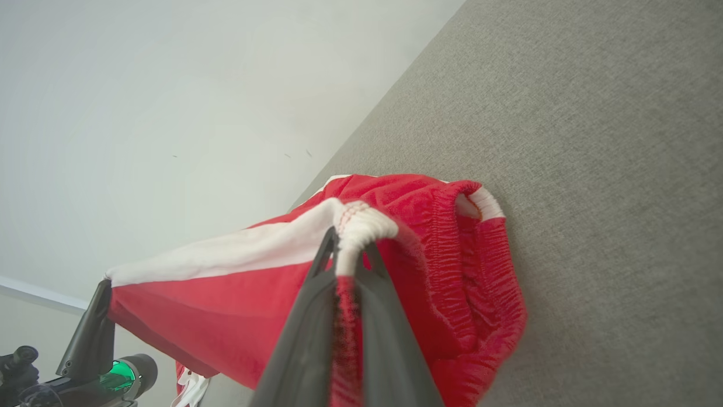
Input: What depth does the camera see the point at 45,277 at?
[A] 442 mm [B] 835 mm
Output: B
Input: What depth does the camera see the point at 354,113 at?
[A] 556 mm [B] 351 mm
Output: A
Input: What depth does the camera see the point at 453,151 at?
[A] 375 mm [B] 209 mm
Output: B
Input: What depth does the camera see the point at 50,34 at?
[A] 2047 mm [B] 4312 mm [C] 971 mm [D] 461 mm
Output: D
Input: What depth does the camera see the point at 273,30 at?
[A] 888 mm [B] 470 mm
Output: B
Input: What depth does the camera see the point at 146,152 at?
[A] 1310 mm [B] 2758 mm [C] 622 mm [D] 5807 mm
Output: C
